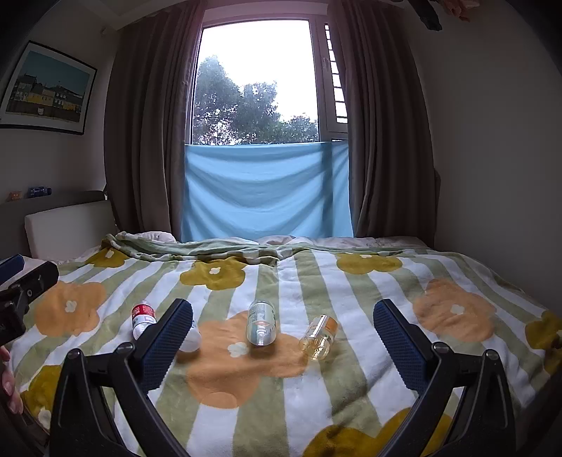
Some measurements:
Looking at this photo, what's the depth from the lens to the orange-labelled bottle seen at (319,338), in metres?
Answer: Close to 0.367 metres.
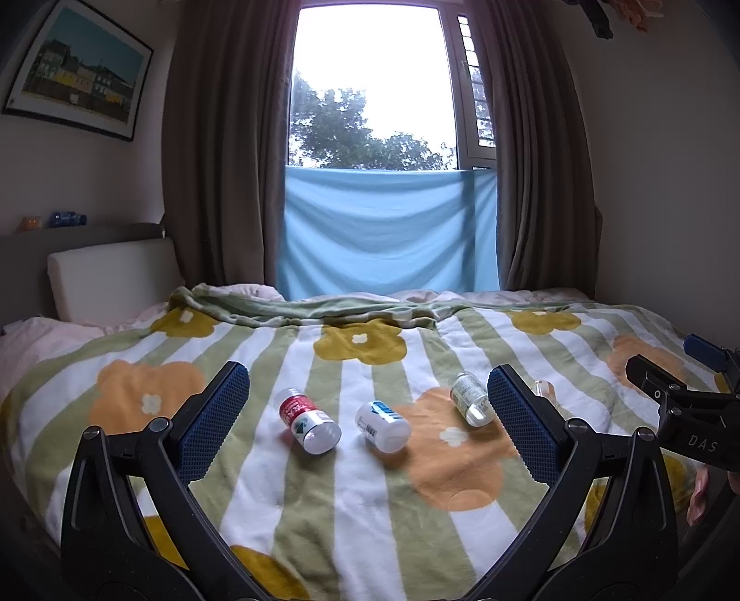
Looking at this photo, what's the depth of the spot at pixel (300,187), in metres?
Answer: Close to 1.232 metres.
